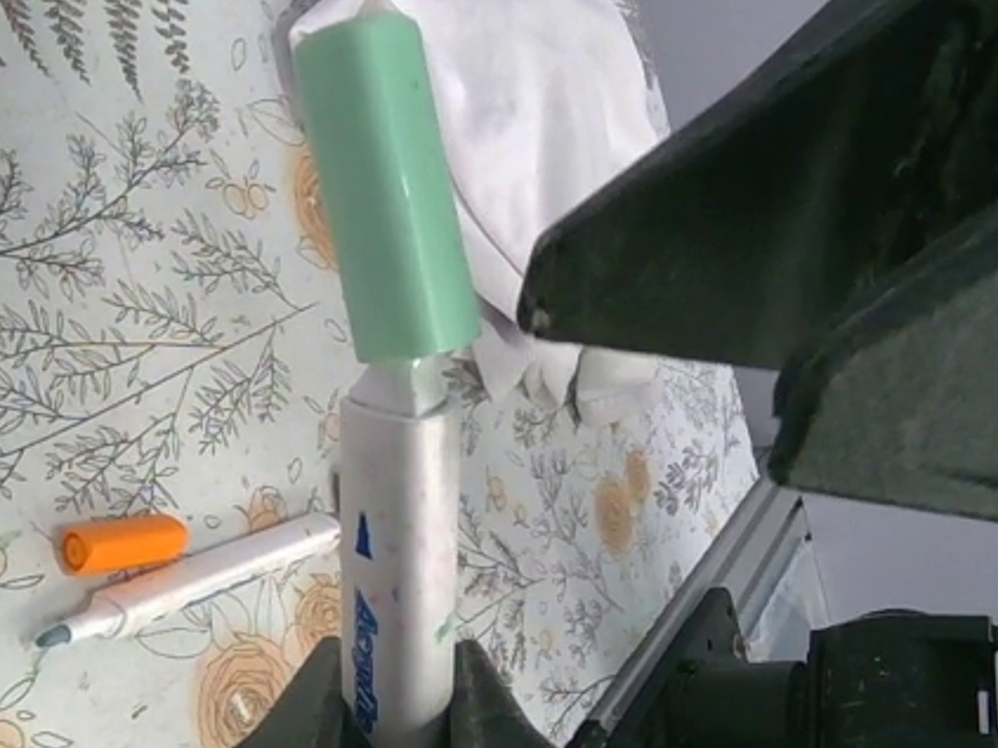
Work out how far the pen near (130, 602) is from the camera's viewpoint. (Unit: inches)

9.8 inches

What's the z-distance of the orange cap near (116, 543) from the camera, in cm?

24.8 centimetres

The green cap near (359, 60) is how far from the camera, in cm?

8.8 centimetres

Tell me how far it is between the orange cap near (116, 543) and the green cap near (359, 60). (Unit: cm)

18.0 centimetres

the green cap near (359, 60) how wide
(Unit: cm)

1.2 centimetres

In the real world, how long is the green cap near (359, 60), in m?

0.030 metres

